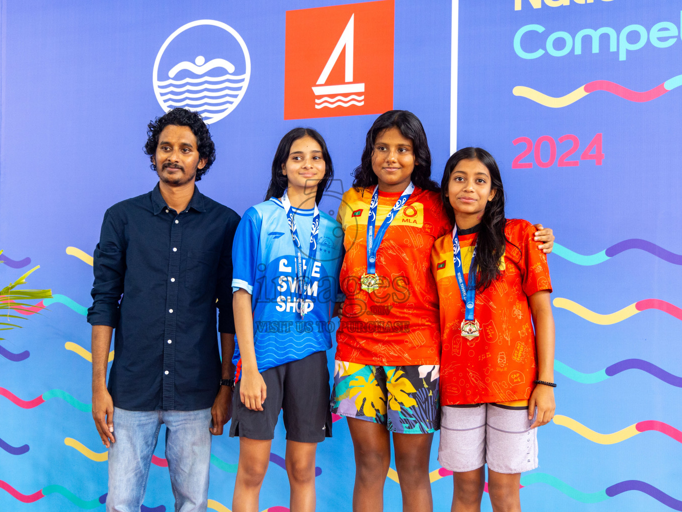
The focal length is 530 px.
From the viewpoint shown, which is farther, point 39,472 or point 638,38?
point 39,472

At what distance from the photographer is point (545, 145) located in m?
2.35

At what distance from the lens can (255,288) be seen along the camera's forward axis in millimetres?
1901

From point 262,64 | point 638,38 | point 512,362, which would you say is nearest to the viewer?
point 512,362

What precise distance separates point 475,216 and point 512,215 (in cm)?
54

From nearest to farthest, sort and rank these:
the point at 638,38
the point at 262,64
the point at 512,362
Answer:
the point at 512,362 < the point at 638,38 < the point at 262,64

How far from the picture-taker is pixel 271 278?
189 centimetres

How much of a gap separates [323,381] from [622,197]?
58.5 inches

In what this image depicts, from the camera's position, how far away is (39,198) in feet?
9.59

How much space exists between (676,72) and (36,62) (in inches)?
126

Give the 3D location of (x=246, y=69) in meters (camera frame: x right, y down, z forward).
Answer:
(-0.48, -0.94, 2.69)

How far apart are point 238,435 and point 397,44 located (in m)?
1.84

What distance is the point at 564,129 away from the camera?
2.33 meters

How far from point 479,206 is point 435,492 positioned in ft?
4.54

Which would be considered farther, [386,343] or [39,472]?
[39,472]

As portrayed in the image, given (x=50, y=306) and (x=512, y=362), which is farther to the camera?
(x=50, y=306)

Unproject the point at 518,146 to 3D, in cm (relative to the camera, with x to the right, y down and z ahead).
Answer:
(79, -49, 238)

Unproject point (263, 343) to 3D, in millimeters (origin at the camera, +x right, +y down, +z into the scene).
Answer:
(-272, 306, 1858)

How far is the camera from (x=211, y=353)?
2041 millimetres

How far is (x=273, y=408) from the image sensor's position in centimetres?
184

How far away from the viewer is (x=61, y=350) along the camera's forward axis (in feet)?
9.46

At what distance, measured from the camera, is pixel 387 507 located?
2506 mm

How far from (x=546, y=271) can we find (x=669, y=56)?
3.85ft
